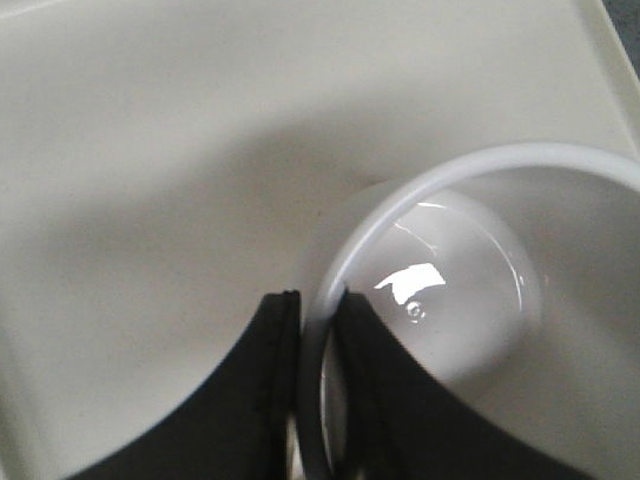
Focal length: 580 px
What's the range from the camera to the spot at 400,257 in centimetres? -> 18.4
In this picture, how far from the camera is the spot at 179,156 in centimetres? -> 22.9
Measure the straight-line distance from the spot at 288,321 to the spot at 400,257. I need it in centimetres. -> 8.4
Please determine whether the spot at 619,471 is closer to the camera than the spot at 415,71. -> Yes
How far off is the spot at 288,321 from whoever took this picture in centimetres? -> 10.7
